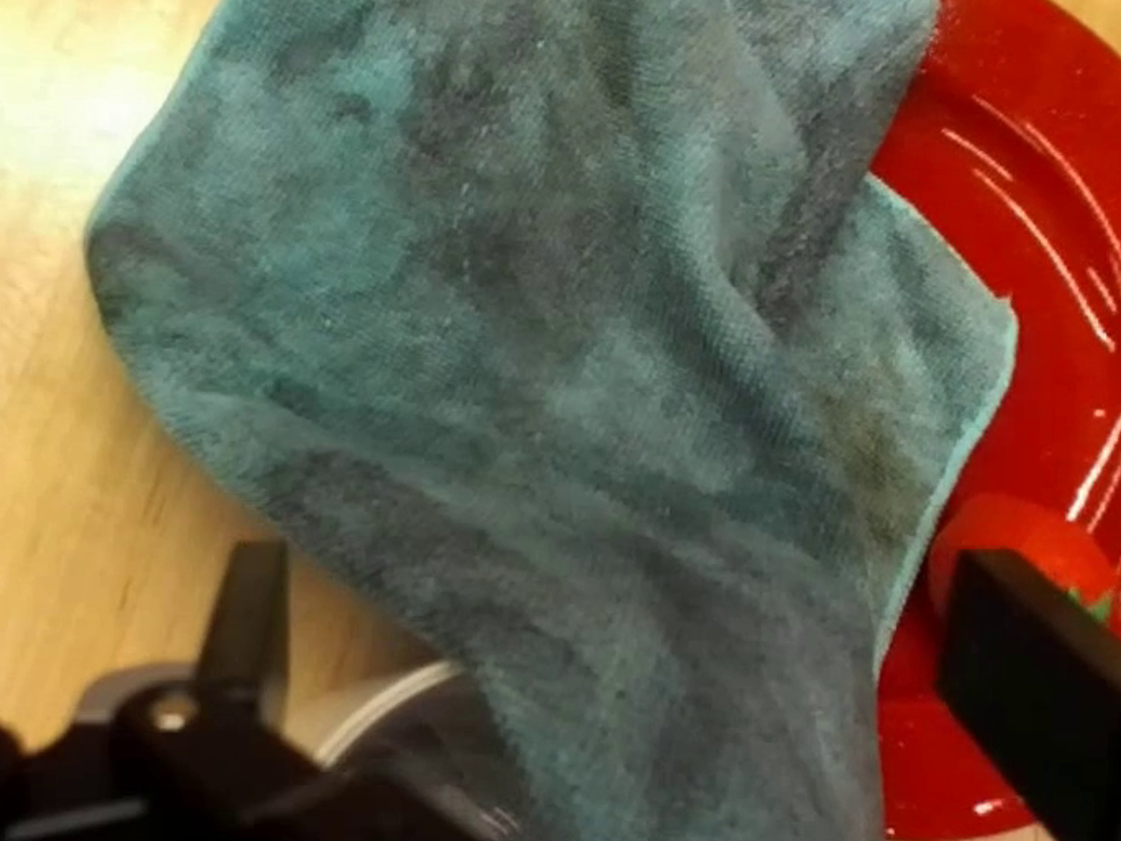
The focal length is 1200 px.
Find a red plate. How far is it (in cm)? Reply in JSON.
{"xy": [1034, 156], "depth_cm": 36.4}
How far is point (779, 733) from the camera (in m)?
0.196
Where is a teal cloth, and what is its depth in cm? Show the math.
Pixel: (548, 328)
Endpoints: (93, 218), (965, 460)
Span in pixels = sqrt((965 - 93)**2 + (460 - 218)**2) = 905 px
Real span ~ 25.2 cm
Distance from the camera = focal length * real span / span in pixels = 1200 * 25.2 / 905 = 33.4 cm
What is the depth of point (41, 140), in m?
0.320
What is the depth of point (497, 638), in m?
0.186
